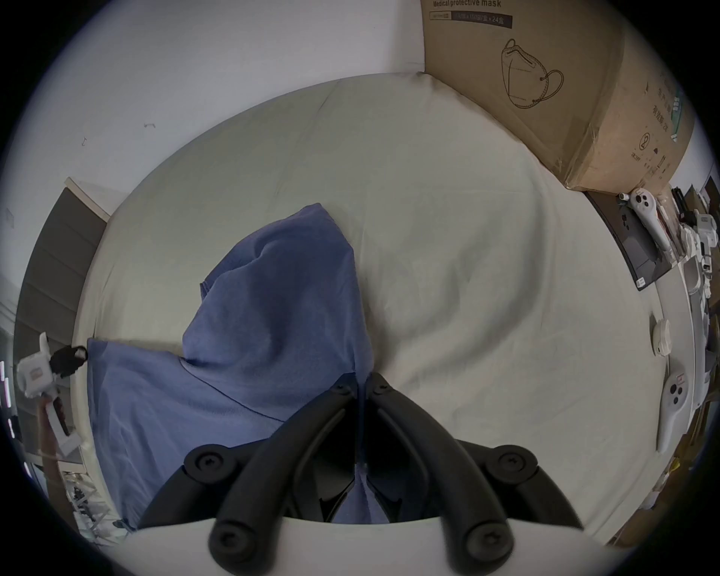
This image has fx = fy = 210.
1. For this photo, is the surface at x=260, y=322 or the surface at x=434, y=463 closer to the camera? Answer in a sentence.
It looks like the surface at x=434, y=463 is nearer.
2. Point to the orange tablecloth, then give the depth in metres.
I don't see the orange tablecloth anywhere in the frame.
3. From where this photo was taken, how far away is the surface at x=314, y=200? Round it. Answer in a sentence.
It's about 0.20 m away.
4. Where in the image do you see the blue fabric, and how far from the camera (in metres)?
x=272, y=303, 0.14 m
